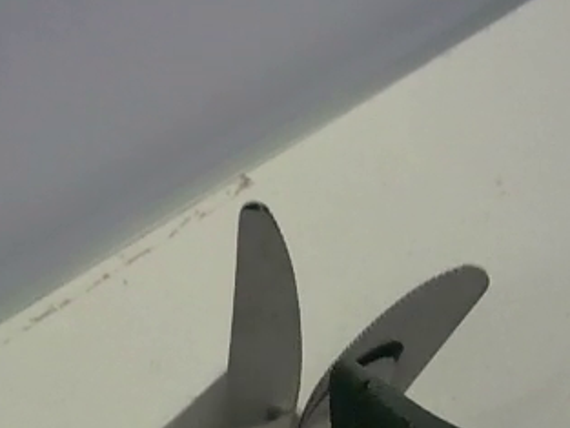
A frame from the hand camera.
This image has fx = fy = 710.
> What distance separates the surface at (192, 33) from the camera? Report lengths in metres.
0.453 m.
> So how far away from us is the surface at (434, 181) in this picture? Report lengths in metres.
0.456 m.
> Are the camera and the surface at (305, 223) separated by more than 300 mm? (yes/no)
Yes.
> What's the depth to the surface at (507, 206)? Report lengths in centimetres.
43.2 cm.
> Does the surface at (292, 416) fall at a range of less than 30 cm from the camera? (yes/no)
Yes.
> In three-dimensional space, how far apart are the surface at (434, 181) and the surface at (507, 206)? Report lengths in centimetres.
4.6 cm.
